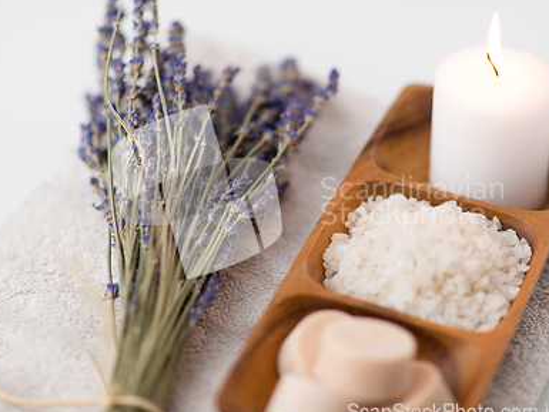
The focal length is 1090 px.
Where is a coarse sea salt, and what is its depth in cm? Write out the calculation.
Location: (428, 261)
Endpoints: (330, 244), (524, 277)
Size in the image = sqrt((524 - 330)^2 + (277 - 244)^2) = 197 px
Physical size: about 8.6 cm
Depth = focal length * physical size / size in the image = 1090 * 8.6 / 197 = 47.6 cm
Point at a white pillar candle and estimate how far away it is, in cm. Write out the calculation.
Location: (492, 124)
Endpoints: (494, 16), (496, 203)
Size in the image = sqrt((496 - 494)^2 + (203 - 16)^2) = 187 px
Physical size: about 8.9 cm
Depth = focal length * physical size / size in the image = 1090 * 8.9 / 187 = 51.9 cm
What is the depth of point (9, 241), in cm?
54.1
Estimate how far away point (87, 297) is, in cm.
51.1
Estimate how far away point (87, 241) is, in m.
0.54
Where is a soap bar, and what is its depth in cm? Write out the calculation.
Location: (365, 359)
Endpoints: (317, 355), (411, 364)
Size in the image = sqrt((411 - 317)^2 + (364 - 355)^2) = 94 px
Physical size: about 3.7 cm
Depth = focal length * physical size / size in the image = 1090 * 3.7 / 94 = 42.9 cm
